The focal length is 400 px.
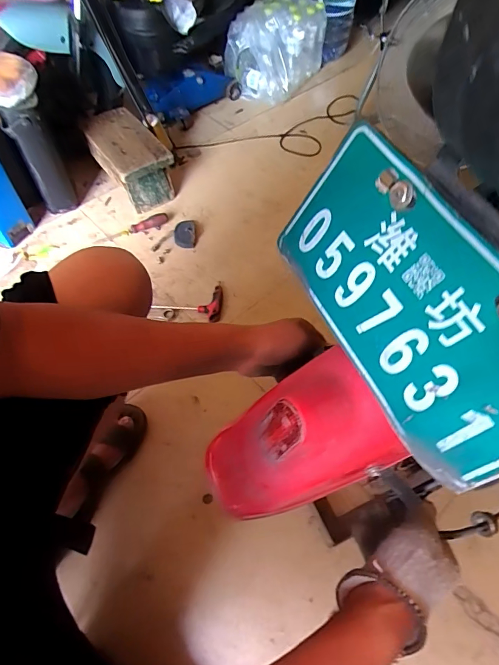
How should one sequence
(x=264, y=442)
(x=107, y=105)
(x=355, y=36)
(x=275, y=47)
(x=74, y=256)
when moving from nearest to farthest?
1. (x=264, y=442)
2. (x=74, y=256)
3. (x=107, y=105)
4. (x=275, y=47)
5. (x=355, y=36)

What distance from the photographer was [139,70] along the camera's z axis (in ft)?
4.003

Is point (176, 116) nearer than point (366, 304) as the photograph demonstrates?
No

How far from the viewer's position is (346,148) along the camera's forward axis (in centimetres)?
22.8

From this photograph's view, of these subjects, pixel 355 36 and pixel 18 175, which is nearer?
pixel 18 175

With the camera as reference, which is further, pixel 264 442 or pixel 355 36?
pixel 355 36

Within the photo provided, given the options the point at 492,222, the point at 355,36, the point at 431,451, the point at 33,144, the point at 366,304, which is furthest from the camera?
the point at 355,36

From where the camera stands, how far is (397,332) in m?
0.209

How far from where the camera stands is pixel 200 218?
3.728ft

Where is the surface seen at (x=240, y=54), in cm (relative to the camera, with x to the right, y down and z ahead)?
(-3.3, -98.5, 139.4)

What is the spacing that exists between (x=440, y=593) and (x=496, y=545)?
51.1 centimetres

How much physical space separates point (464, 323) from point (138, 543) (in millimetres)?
737

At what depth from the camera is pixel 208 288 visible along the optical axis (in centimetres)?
101.2

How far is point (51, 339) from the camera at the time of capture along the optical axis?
380 mm

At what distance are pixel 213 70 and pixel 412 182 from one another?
4.627ft

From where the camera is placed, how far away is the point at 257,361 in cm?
47.7

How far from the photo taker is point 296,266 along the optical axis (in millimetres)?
263

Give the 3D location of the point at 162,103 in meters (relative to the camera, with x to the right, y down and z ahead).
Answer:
(-0.282, -0.747, 1.280)

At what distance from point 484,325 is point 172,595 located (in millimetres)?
724

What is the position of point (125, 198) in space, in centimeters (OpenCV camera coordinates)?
(-37.5, -40.6, 118.7)

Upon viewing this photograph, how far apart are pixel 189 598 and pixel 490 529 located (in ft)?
1.678

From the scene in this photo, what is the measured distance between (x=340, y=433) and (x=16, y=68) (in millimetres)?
1047

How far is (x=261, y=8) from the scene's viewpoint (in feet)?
4.701
